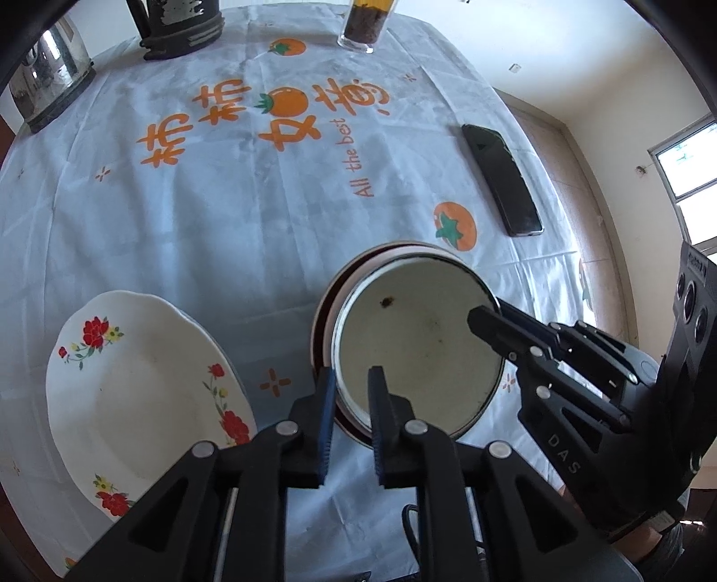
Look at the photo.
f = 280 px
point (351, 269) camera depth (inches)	5.5
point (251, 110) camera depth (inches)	8.4
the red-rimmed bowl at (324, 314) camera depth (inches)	5.3
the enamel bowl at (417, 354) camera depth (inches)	6.9
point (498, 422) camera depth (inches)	8.8
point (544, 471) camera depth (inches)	9.2
